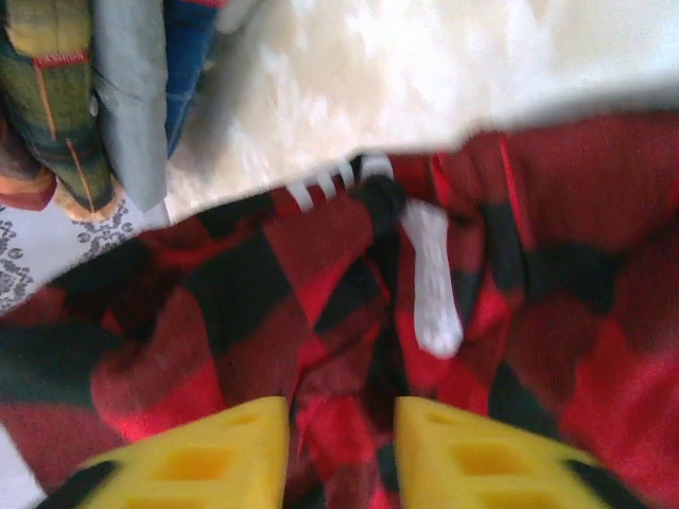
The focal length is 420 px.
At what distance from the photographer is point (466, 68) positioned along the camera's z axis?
0.17 m

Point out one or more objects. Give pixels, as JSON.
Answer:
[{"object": "white lettering", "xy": [434, 282]}]

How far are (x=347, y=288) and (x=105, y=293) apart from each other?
10.0 centimetres

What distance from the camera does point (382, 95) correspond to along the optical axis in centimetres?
20.3

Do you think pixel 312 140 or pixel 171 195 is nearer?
pixel 312 140

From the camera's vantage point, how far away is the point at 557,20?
0.14 metres

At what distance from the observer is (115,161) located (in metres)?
0.32

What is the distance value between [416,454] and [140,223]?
0.61 metres

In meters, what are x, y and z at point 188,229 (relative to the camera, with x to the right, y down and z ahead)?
(-0.071, -0.014, 0.195)

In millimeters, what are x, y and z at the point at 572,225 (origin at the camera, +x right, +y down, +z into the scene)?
(74, -11, 131)

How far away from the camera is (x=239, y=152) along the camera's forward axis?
1.115ft

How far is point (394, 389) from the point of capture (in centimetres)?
21.9

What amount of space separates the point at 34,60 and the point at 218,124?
15.7 cm

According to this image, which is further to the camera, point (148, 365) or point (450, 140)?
point (450, 140)

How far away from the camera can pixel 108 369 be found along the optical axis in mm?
124

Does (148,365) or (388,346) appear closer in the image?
(148,365)

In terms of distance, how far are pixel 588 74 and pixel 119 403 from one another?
0.18 m

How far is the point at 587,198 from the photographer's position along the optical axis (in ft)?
0.42
